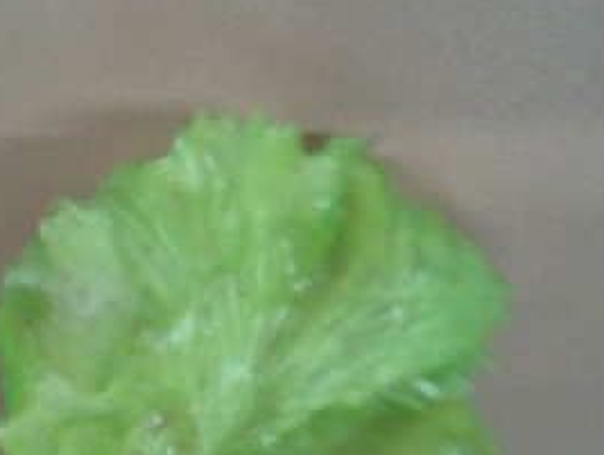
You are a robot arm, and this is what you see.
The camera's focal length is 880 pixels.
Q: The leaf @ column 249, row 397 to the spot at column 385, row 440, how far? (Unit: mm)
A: 26 mm
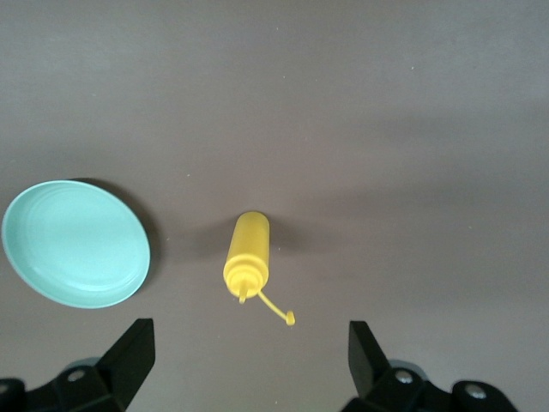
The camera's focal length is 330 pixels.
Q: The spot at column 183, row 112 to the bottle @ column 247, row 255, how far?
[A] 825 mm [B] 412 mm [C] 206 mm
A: C
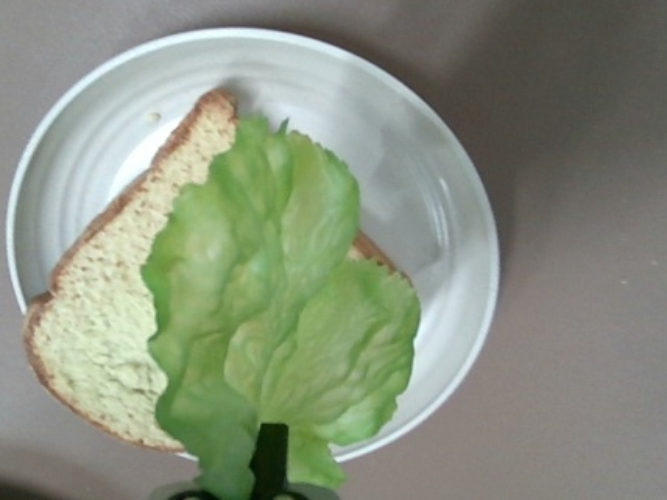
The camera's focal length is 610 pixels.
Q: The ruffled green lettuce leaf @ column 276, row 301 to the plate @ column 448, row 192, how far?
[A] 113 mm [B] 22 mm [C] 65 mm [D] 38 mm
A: A
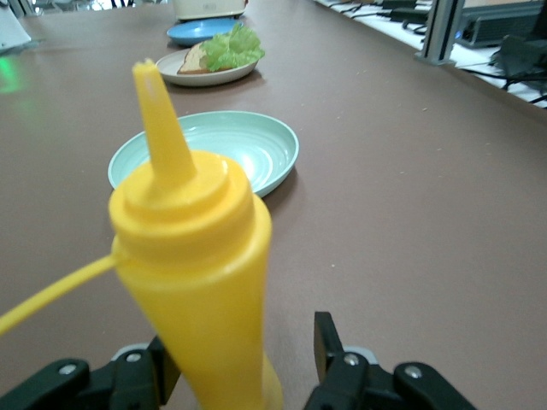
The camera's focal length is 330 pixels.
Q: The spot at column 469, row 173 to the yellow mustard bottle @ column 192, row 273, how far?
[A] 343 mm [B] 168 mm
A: A
